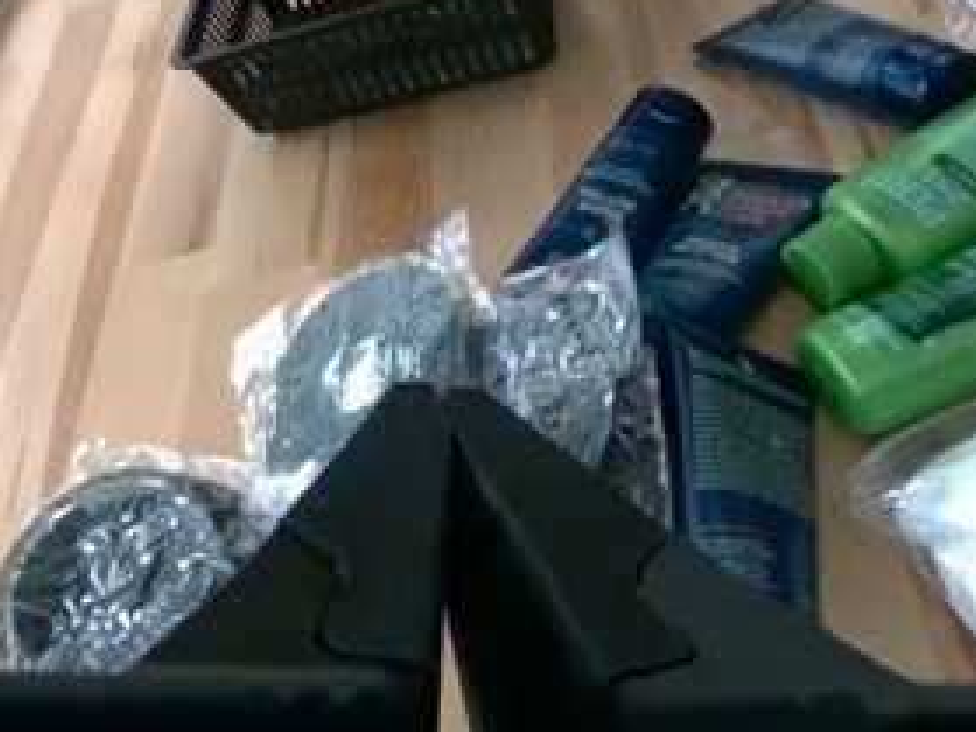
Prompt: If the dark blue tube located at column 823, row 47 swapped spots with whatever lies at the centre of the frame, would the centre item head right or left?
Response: right

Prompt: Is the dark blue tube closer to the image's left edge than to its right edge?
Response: no

